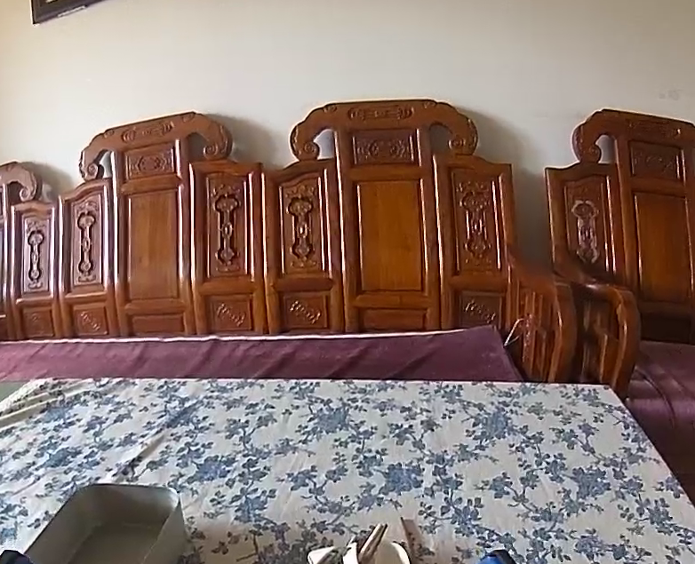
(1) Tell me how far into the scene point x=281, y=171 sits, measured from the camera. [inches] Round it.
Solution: 62 inches
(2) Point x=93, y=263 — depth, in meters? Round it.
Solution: 1.63 meters
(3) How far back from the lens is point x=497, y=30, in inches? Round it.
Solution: 58 inches
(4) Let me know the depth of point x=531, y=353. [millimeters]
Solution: 1151 millimeters
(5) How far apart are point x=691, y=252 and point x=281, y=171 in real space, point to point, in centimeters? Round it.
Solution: 122 centimeters
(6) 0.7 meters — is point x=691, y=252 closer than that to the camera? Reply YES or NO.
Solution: NO
